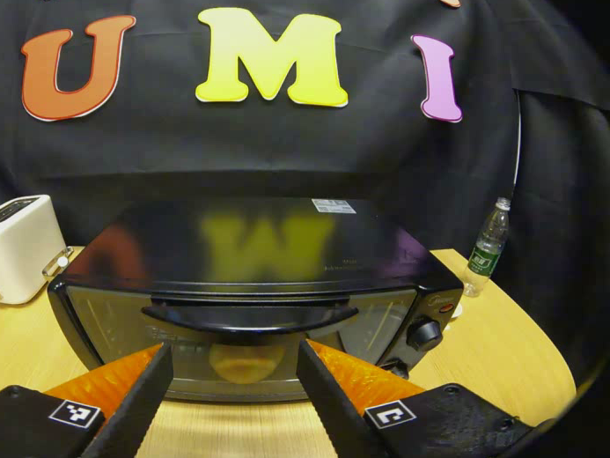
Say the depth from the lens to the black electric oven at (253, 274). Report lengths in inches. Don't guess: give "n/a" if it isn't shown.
7.2 inches.
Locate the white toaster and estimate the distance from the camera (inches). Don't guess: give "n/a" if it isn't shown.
(13, 248), 9.4 inches
